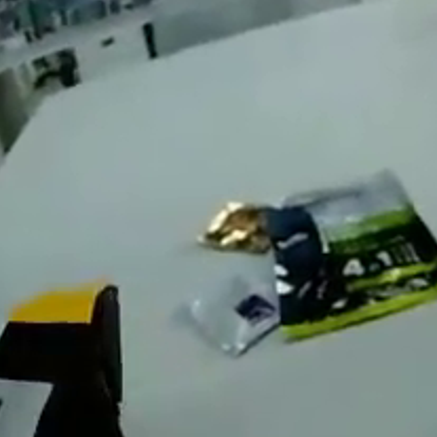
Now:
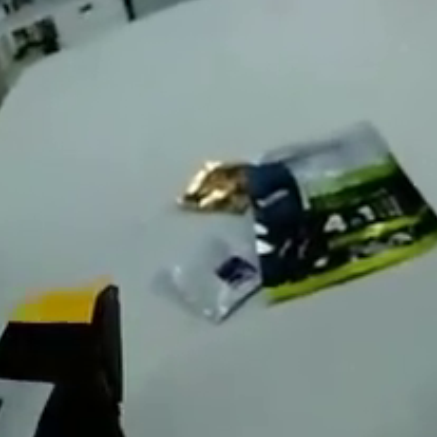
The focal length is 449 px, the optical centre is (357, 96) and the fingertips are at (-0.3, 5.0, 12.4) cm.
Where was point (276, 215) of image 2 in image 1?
[296, 257]
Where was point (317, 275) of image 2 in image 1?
[335, 316]
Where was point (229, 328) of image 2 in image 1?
[246, 363]
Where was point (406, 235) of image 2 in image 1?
[422, 280]
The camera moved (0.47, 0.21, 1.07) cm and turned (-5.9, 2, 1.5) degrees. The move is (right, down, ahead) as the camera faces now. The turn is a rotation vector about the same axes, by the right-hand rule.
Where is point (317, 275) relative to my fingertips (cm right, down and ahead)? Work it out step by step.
In image 1: (335, 316)
Lens distortion: too large to triangulate
Depth by eye ≈ 24.9 cm
Right of the camera ≈ -2.4 cm
Down from the camera ≈ 10.6 cm
Offset = (right, down, depth) − fingertips = (-2.4, 10.6, 24.9) − (-0.3, 5.0, 12.4) = (-2.1, 5.6, 12.5) cm
Between the fingers? no
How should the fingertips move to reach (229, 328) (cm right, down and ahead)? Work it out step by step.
In image 1: (246, 363)
Lens distortion: too large to triangulate
Depth by eye ≈ 22.2 cm
Right of the camera ≈ -7.3 cm
Down from the camera ≈ 13.1 cm
Offset = (right, down, depth) − fingertips = (-7.3, 13.1, 22.2) − (-0.3, 5.0, 12.4) = (-7.0, 8.1, 9.8) cm
Between the fingers? no
